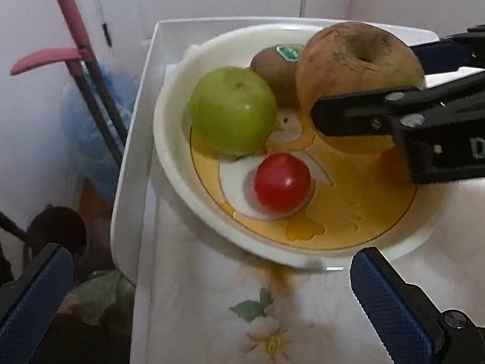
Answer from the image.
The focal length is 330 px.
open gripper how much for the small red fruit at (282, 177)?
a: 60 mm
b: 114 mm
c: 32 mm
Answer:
c
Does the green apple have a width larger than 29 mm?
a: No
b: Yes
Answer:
b
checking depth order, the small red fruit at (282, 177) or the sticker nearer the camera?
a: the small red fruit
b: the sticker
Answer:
a
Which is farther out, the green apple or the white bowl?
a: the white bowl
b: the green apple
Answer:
a
